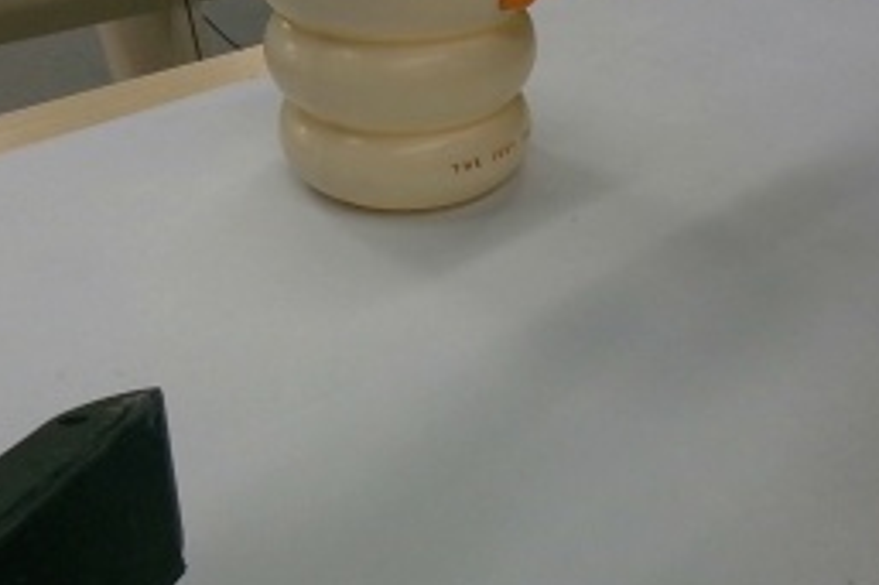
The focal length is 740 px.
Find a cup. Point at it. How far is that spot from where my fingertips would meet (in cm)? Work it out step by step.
Where the fingertips would meet: pixel (545, 401), depth ≈ 11.2 cm
Cup: pixel (405, 104), depth ≈ 25.5 cm
Forward = object depth - fingertip depth = 25.5 - 11.2 = 14.3 cm
Right of the fingertips ≈ -3.5 cm
Down from the fingertips ≈ -9.4 cm
Total distance = √(forward² + right² + down²) = √(14.3² + (-3.5)² + (-9.4)²) = 17.5 cm
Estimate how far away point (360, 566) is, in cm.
17.8
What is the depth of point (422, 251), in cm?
27.6
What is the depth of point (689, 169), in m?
0.329
